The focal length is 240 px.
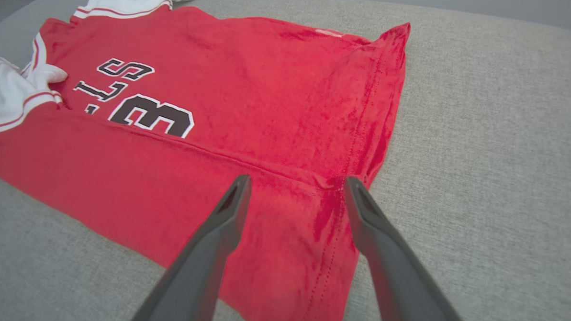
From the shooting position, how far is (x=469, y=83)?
190 millimetres

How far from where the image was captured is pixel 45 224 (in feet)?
0.582

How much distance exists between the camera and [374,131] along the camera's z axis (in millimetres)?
168

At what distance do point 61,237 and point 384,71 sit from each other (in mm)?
282

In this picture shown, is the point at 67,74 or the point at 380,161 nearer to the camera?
the point at 380,161

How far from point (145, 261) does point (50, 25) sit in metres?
0.351

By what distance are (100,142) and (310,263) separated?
0.648 feet

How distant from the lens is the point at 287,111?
0.189 meters

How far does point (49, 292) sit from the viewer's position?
0.513 feet

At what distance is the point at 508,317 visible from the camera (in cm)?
11.6

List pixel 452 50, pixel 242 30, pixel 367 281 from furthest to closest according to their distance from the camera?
pixel 242 30, pixel 452 50, pixel 367 281

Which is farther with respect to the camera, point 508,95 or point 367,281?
point 508,95

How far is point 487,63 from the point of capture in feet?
0.659

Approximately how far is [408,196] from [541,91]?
15.6 centimetres

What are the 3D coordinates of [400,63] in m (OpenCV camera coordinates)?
(0.096, -0.081, 0.195)

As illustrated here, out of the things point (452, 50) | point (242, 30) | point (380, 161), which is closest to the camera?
point (380, 161)

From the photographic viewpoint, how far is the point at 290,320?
12.7 cm

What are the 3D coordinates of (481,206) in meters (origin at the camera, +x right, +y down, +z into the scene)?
(0.122, 0.029, 0.143)

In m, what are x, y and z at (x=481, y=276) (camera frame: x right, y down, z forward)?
(0.109, 0.065, 0.126)

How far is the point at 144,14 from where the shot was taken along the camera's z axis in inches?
11.80

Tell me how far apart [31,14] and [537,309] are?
27.79 inches

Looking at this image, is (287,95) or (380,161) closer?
(380,161)

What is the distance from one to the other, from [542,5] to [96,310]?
654mm
